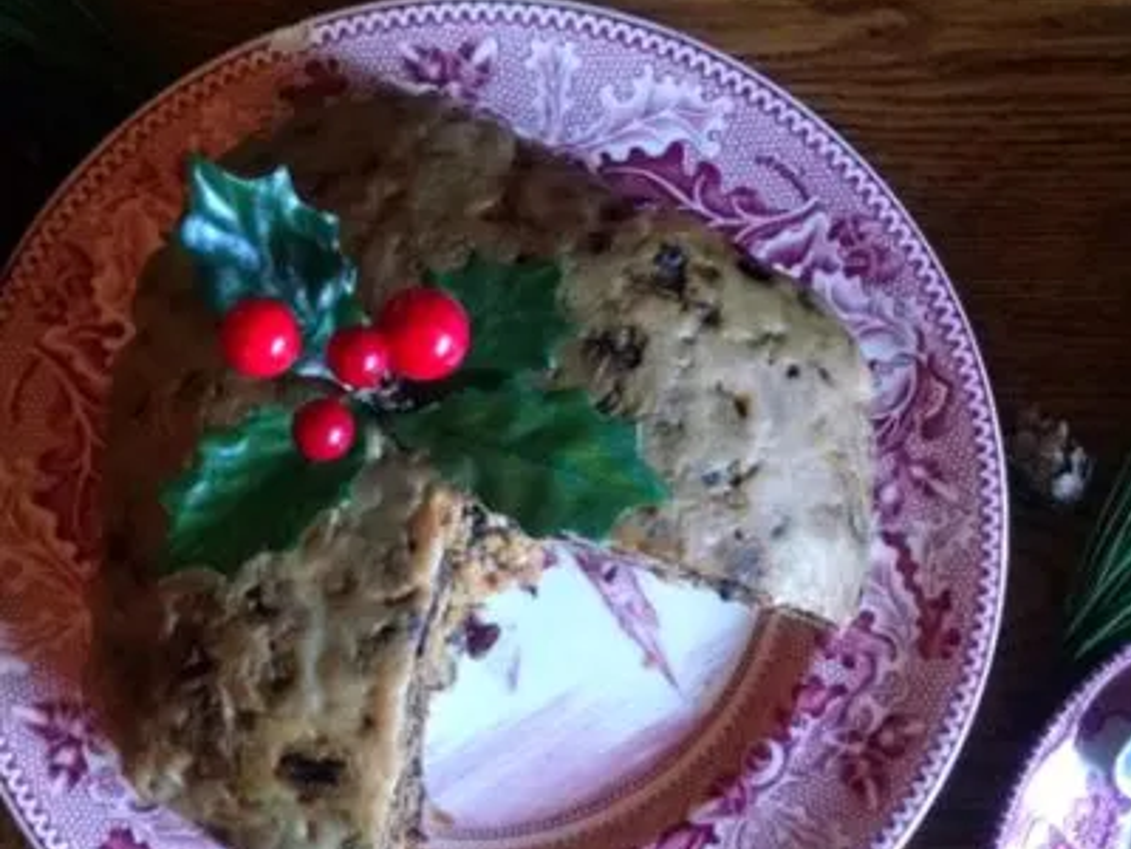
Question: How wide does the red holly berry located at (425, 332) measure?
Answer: 0.02 m

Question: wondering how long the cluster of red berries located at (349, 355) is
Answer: 0.05 m

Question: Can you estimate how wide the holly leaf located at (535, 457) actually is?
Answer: 0.03 m

